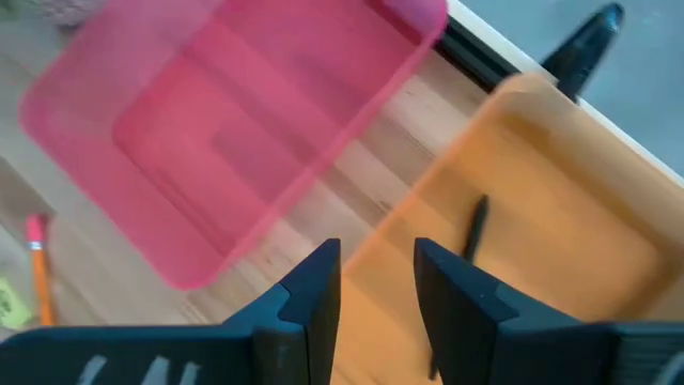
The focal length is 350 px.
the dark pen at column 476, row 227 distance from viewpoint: 271 mm.
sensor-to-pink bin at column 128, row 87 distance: 301 mm.
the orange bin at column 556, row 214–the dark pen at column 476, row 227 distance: 62 mm.
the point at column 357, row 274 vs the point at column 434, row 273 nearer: The point at column 434, row 273.
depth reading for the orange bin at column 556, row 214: 267 mm.
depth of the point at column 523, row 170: 272 mm.
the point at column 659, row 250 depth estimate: 255 mm.
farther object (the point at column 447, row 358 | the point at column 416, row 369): The point at column 416, row 369.
